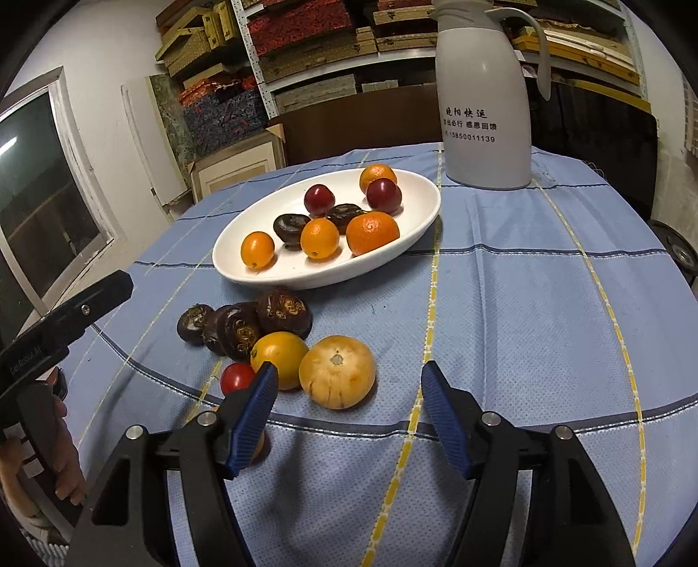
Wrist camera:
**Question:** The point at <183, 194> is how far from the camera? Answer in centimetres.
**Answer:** About 126.6 centimetres.

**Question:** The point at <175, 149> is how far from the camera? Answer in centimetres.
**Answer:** About 114.2 centimetres.

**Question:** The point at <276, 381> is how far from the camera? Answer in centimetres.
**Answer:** About 11.7 centimetres.

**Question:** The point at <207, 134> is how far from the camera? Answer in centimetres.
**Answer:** About 119.3 centimetres.

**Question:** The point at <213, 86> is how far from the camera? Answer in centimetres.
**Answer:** About 102.0 centimetres.

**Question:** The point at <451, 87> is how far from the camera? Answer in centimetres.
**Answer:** About 25.0 centimetres.

